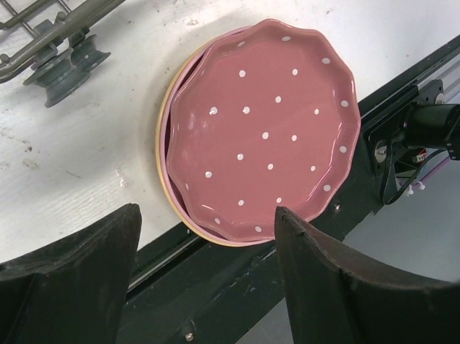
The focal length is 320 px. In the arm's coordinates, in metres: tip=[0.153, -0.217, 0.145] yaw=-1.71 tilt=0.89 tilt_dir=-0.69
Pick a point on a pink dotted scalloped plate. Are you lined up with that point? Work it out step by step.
Pink dotted scalloped plate: pixel (265, 113)
Where the gripper would land if lowered straight down: (123, 173)
Gap right in the picture: about 0.118 m
Gap up in the picture: about 0.051 m
Picture right, in the arm's axes = (cos(yaw), sin(yaw)) = (cos(-1.71), sin(-1.71)) = (-0.139, -0.990)
Picture up, in the arm's axes = (-sin(yaw), cos(yaw)) = (0.990, -0.139)
Move = gap right * picture right + gap up * picture up = 0.118 * (-0.139, -0.990) + 0.051 * (0.990, -0.139) = (0.034, -0.124) m
Target = tip + move = (0.153, -0.217) + (0.034, -0.124) = (0.187, -0.341) m
Length of the move = sqrt(0.034^2 + (-0.124)^2) = 0.129 m
Lined up (within 0.02 m)? 0.129 >= 0.02, so no
